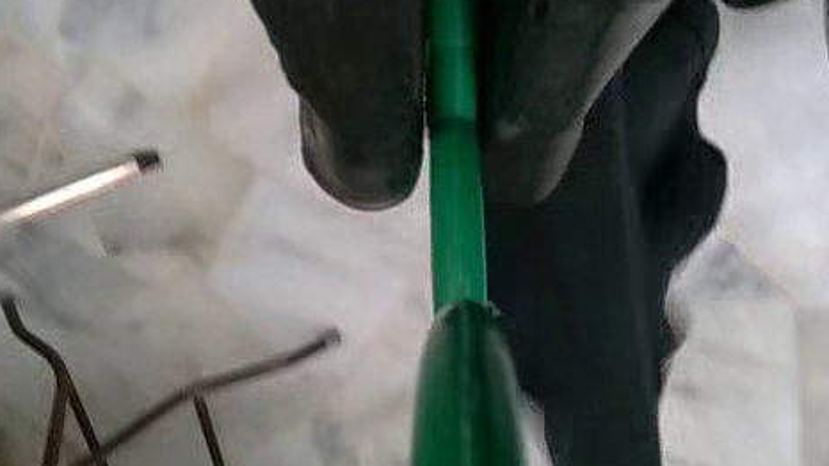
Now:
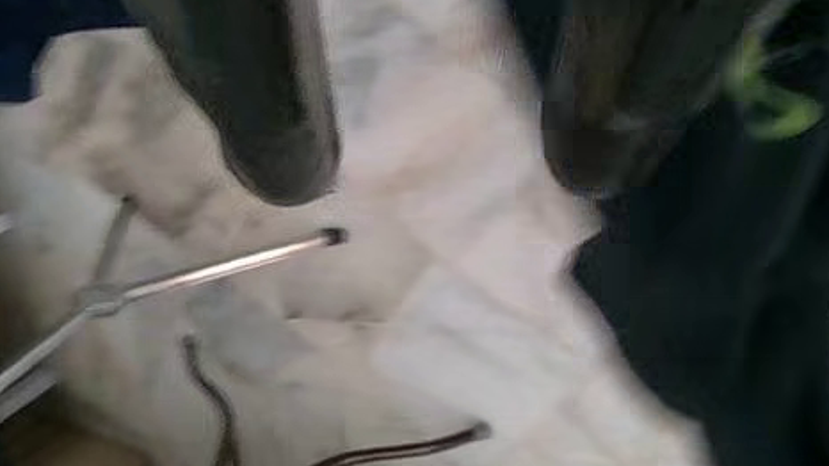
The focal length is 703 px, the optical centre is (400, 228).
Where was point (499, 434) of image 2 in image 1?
[350, 338]
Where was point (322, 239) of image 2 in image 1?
[135, 165]
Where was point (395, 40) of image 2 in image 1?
out of view
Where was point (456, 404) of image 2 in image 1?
[303, 316]
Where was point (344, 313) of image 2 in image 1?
[170, 242]
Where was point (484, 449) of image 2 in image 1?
[338, 355]
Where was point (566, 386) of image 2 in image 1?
[408, 280]
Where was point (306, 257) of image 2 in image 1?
[121, 187]
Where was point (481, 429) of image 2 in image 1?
[332, 337]
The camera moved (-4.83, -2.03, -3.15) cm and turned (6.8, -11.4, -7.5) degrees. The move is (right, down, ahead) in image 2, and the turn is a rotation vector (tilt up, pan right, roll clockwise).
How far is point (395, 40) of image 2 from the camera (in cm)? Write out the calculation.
In image 1: out of view, so can't triangulate
Depth by eye ≈ 93.3 cm
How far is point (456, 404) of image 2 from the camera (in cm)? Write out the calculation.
In image 1: (303, 316)
Lens distortion: small
With the camera's turn undone = (303, 316) rotated by (-6.8, 11.4, 7.5) degrees = (426, 397)
Disparity in x = 426 − 456 = -30 px
Pixels from centre = 426 − 400 = 26 px
Depth = (focal length × move right − pixels from centre × move ahead) / disparity = (703 × (-4.83) − 26 × (-3.15)) / (-30) = (-3395.49 − (-81.9)) / (-30) = -3313.59 / (-30) = 110.5 cm
